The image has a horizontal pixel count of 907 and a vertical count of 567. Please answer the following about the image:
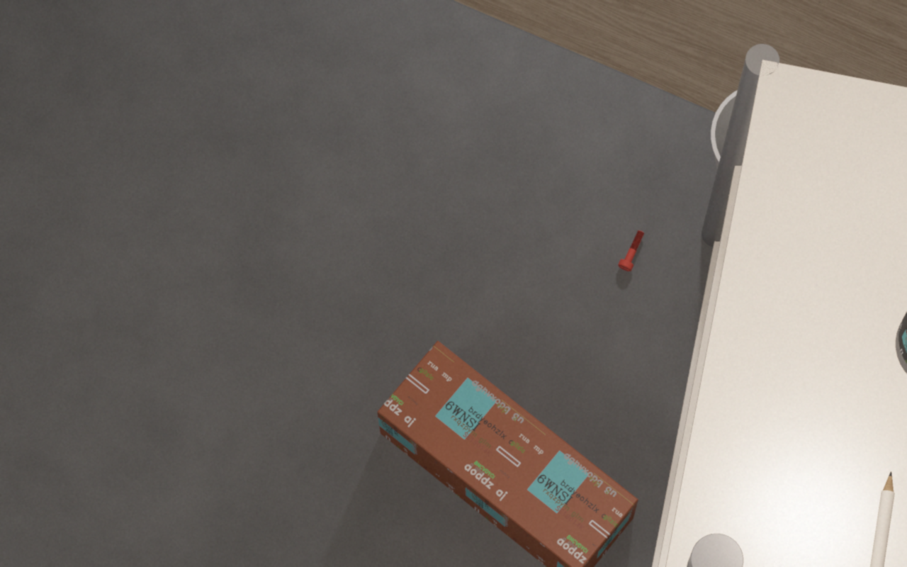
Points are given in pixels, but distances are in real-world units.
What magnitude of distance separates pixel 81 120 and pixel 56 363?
19.6 centimetres

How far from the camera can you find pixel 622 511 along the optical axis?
2095mm

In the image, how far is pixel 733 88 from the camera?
10.079 ft

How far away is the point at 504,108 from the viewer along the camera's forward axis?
225.8 centimetres

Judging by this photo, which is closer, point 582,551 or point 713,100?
point 582,551

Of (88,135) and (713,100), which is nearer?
(88,135)

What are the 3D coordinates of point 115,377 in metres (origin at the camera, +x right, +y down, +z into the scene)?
(-0.257, 0.071, 2.201)

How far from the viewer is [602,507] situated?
2.096 m

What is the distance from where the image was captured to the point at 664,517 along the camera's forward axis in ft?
7.060

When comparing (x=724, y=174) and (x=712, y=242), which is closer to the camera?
(x=724, y=174)

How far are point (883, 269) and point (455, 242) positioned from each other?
490 mm

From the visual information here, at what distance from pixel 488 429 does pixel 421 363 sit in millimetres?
69

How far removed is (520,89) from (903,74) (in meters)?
0.921

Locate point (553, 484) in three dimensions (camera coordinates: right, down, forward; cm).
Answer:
(7.3, 14.6, 210.1)

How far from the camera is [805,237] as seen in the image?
5.991 feet

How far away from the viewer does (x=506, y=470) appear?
2.104 m

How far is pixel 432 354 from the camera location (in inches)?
83.80
